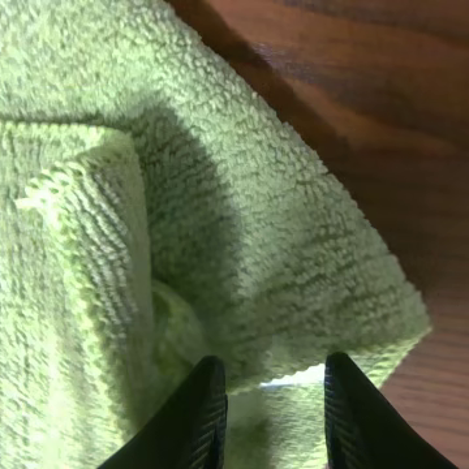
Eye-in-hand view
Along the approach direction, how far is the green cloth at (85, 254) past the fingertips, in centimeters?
0.5 centimeters.
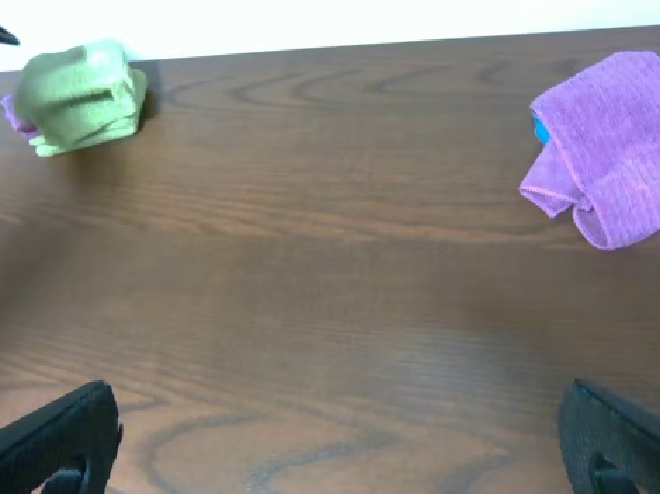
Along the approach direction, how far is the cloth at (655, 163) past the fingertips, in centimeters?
31.0 centimeters.
